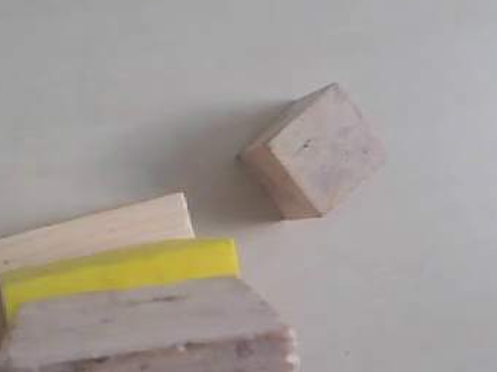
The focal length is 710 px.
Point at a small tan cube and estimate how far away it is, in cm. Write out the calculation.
Location: (317, 151)
Endpoints: (269, 192), (361, 116)
Apparent span = √((361 − 269)² + (192 − 116)²) = 119 px
Real span ≈ 4.9 cm
Depth = focal length × real span / apparent span = 710 × 4.9 / 119 = 29.2 cm
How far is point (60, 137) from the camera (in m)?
0.305
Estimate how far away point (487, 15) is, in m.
0.347
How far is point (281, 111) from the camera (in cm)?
32.7
